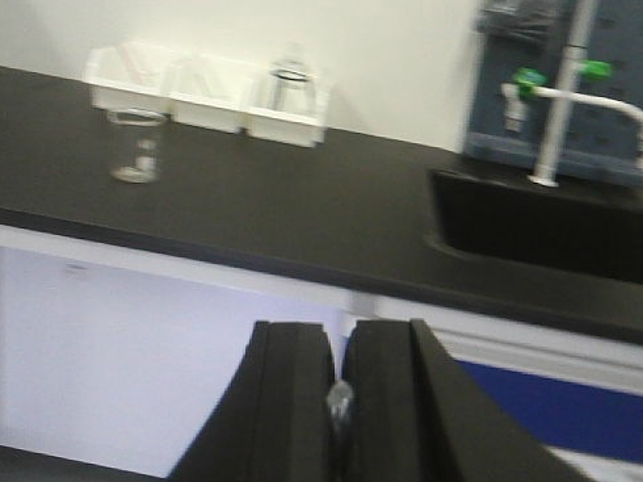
distance camera the spot at pixel (x=509, y=41)
Report lengths in inches.
Answer: 51.6
Is it the spot at pixel (x=219, y=135) or the spot at pixel (x=613, y=374) that's farther from the camera?
Answer: spot at pixel (x=219, y=135)
Work out how far the spot at pixel (x=83, y=238) is from the camera's viewpoint. Report lengths in inches.
Answer: 32.2
Can you tell if the spot at pixel (x=192, y=477) is more than 6 in away from the camera?
Answer: No
how far is the spot at pixel (x=257, y=386) from the spot at pixel (x=219, y=135) in real life
Report lengths in inches.
Answer: 47.2
From this vantage point, how far off is the spot at pixel (x=257, y=386)? Report lengths in inches.
Answer: 4.0
Estimate depth: the spot at pixel (x=421, y=350). Report lengths in inches.
Answer: 4.3
Not the pixel distance, the real one: how far is the spot at pixel (x=613, y=374) from the spot at pixel (x=421, y=350)? Report lengths in inches.
Answer: 31.5
